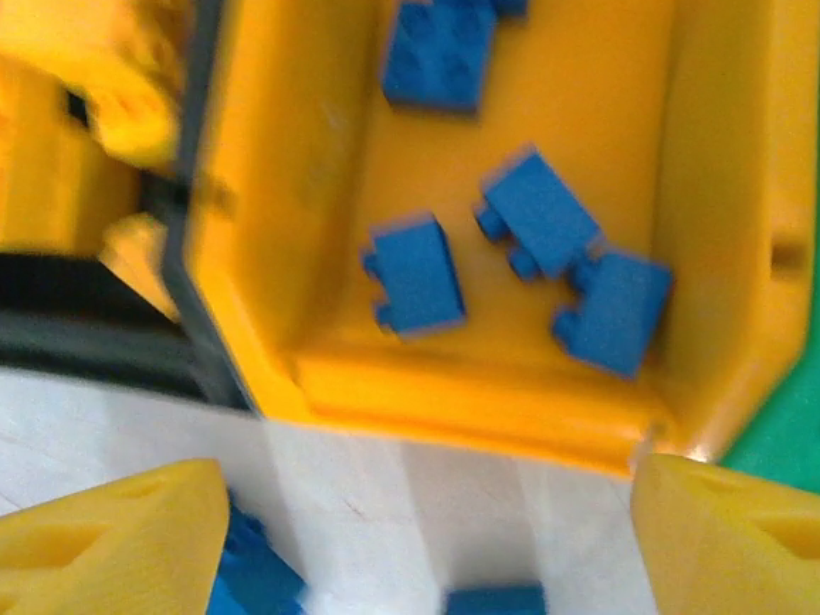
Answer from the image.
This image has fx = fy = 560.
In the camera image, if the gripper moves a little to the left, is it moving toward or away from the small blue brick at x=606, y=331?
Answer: away from
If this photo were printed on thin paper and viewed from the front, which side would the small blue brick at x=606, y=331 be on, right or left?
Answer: right
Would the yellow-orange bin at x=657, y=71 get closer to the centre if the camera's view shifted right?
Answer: yes
